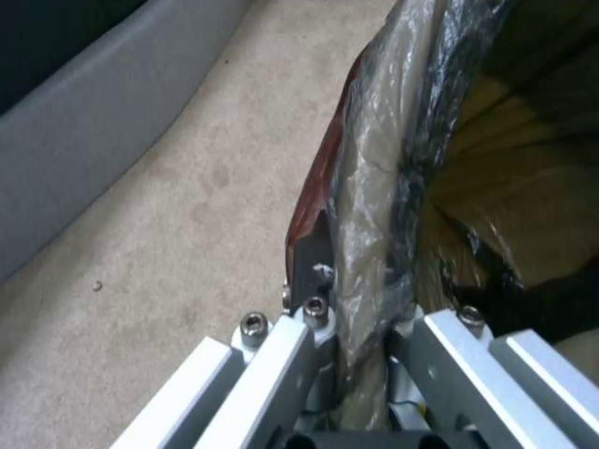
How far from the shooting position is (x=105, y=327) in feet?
1.56

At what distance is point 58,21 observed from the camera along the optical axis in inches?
19.25

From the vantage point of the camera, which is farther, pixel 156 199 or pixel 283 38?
pixel 283 38

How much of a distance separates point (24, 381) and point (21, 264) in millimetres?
187

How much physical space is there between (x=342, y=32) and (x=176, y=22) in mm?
469

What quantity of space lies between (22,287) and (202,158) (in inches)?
14.19

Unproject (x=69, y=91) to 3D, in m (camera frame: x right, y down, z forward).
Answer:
(-0.386, -0.175, 0.509)

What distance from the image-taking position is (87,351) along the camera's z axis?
460 mm

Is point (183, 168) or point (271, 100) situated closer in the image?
point (183, 168)

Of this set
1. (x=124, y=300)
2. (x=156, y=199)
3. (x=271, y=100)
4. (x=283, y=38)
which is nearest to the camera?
(x=124, y=300)

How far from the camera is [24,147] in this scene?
18.89 inches

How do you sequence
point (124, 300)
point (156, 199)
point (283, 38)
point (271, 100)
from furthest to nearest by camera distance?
1. point (283, 38)
2. point (271, 100)
3. point (156, 199)
4. point (124, 300)

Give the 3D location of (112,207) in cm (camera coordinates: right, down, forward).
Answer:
(-37.6, -3.5, 61.3)

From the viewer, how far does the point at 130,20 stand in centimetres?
58.7

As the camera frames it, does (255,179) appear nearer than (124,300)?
No

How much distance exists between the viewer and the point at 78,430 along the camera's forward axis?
1.330 ft

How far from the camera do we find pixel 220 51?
89.0cm

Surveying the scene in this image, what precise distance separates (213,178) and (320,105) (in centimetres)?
28.2

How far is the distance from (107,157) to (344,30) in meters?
0.68

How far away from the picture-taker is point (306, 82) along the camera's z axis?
77.9 cm

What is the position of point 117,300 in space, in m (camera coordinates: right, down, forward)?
(-0.298, 0.086, 0.500)

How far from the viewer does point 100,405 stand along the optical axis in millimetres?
418

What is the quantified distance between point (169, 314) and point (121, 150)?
1.039ft
